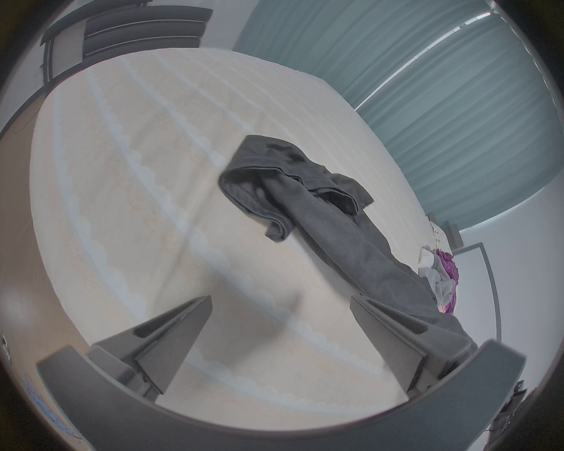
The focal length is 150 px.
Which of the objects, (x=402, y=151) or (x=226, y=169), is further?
(x=402, y=151)

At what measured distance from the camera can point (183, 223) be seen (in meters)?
0.121

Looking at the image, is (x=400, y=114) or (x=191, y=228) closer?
(x=191, y=228)

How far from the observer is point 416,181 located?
3.772 ft

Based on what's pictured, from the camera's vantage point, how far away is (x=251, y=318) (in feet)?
0.407

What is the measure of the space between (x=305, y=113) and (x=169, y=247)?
0.416m

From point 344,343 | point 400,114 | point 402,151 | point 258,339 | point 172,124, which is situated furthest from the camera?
point 402,151

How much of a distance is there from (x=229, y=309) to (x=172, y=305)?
0.047 meters

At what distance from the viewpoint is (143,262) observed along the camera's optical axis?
9.3 cm

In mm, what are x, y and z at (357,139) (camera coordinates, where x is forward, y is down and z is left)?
(514, -339, -302)

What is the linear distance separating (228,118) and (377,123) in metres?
1.474

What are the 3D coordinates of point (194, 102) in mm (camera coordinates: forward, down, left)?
(170, -185, 131)

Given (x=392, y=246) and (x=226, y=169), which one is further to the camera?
(x=392, y=246)

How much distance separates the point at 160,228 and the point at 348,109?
3.560ft

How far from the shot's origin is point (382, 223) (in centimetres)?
34.0

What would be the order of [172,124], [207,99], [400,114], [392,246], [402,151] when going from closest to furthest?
[172,124] → [207,99] → [392,246] → [400,114] → [402,151]

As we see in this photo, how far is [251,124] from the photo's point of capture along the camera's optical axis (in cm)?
21.4

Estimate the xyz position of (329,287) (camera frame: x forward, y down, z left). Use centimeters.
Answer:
(18.3, 8.0, -6.2)

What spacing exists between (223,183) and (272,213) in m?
0.060

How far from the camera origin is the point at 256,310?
129 millimetres

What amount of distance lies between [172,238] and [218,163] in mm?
96

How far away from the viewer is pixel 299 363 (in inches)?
5.00

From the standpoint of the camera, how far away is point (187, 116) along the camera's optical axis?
0.157 m
